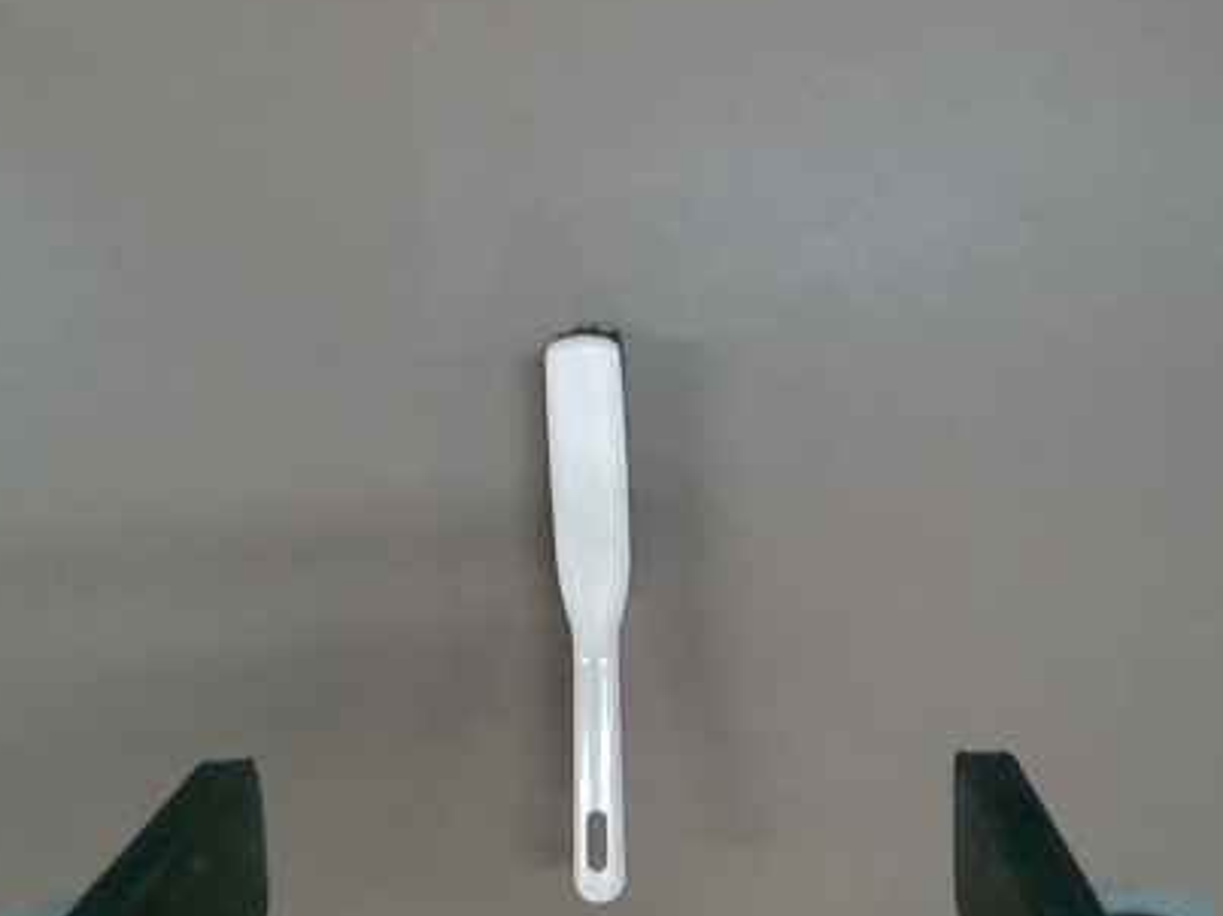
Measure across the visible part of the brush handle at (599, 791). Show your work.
True size ≈ 11.8 cm
Endpoints: (599, 653), (599, 902)
Apparent size = 902 − 653 = 249 px
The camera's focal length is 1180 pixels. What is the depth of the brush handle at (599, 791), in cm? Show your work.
Distance from the camera = focal length × true size / apparent size = 1180 × 11.8 / 249 = 55.9 cm
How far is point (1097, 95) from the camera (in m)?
0.639
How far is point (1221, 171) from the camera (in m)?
0.640
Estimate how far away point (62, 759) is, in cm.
64.3
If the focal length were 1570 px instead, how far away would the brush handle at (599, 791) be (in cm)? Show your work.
Distance from the camera = focal length × true size / apparent size = 1570 × 11.8 / 249 = 74.4 cm
